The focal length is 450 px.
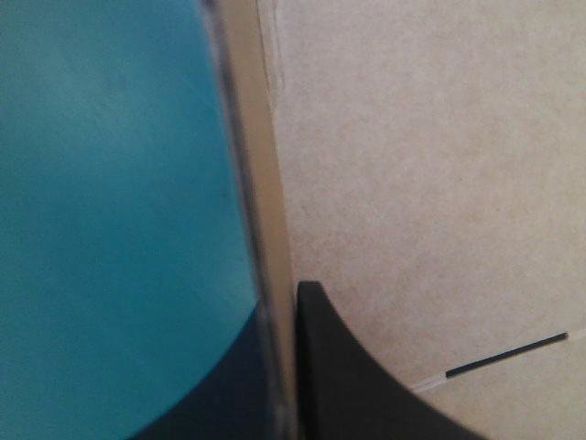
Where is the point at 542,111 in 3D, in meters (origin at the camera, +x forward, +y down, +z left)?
(0.201, -0.038, -0.111)

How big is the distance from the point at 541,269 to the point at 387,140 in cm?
9.5

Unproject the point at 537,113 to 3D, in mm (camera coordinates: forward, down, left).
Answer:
(201, -37, -109)

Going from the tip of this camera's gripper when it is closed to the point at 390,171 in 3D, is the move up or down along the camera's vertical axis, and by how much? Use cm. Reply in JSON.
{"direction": "up", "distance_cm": 4.4}

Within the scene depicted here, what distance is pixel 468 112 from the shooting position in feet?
0.680

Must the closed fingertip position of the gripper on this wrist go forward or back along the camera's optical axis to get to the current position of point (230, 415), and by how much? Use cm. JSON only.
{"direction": "back", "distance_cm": 5.6}

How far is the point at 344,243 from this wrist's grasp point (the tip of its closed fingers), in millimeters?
117

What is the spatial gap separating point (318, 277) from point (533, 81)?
137 mm

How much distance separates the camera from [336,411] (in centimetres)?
6.5

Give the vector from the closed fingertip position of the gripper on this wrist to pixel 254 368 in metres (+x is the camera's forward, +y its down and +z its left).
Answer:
(-0.042, -0.002, 0.008)

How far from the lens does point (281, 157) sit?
0.756ft

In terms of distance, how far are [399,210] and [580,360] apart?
113 millimetres

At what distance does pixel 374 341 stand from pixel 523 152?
0.120m

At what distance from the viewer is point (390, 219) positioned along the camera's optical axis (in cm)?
22.6

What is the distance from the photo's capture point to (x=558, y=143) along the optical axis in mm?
202

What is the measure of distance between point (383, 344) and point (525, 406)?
0.249ft

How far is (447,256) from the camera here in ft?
0.735

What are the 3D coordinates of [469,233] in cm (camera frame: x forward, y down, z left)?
(21.9, 1.7, -8.7)

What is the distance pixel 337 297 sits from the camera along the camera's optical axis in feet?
0.792

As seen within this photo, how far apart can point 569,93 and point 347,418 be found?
19.1cm

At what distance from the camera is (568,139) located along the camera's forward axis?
0.201m

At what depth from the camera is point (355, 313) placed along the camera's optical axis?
24.1 cm
